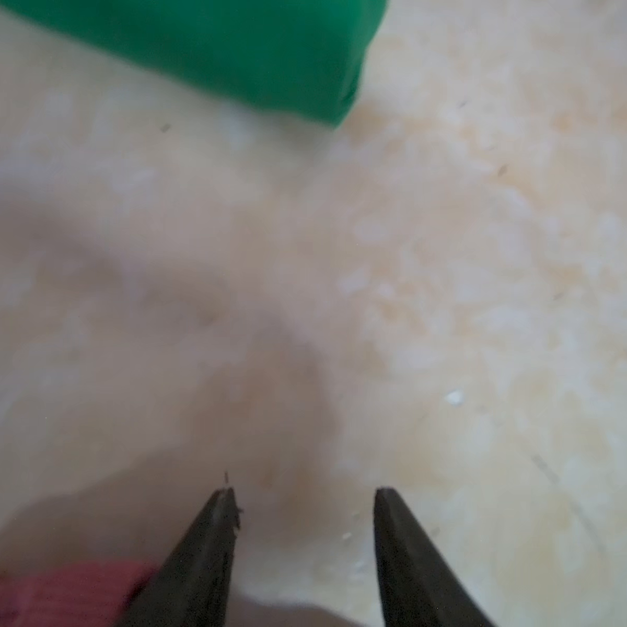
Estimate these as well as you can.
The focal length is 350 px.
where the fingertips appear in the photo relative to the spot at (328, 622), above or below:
above
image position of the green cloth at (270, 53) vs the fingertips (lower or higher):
higher
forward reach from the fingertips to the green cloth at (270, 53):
6 cm
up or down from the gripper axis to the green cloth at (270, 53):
up
